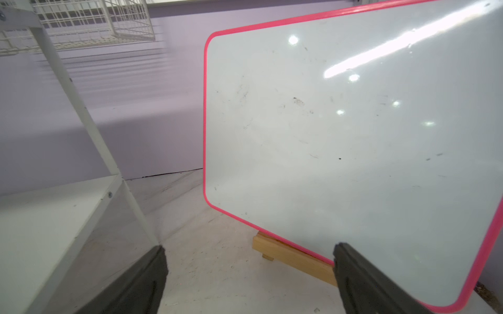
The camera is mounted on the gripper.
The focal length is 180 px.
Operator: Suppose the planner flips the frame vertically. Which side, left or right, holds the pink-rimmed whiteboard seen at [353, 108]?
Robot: right
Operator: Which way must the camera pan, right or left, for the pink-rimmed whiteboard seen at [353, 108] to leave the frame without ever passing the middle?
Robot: left
